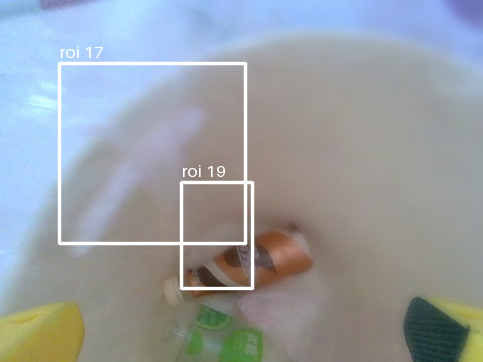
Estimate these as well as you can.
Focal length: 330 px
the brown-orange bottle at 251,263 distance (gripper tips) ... 259 mm
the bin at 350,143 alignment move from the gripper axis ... 71 mm to the right, then 8 mm up
